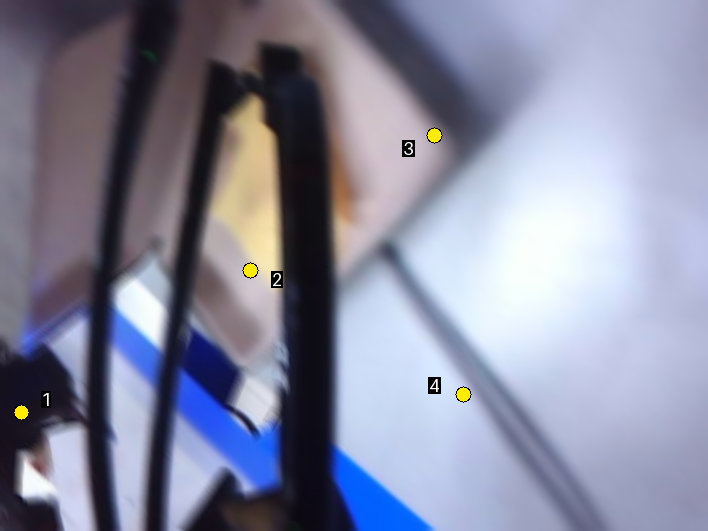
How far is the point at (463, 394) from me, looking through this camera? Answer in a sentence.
It's roughly 200 mm from the lens.

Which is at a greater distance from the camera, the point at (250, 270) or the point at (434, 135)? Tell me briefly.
Farther: the point at (250, 270)

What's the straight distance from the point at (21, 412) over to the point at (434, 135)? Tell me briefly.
~387 mm

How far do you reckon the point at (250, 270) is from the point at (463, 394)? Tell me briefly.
Approximately 93 mm.

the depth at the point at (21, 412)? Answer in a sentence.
That's 417 mm.

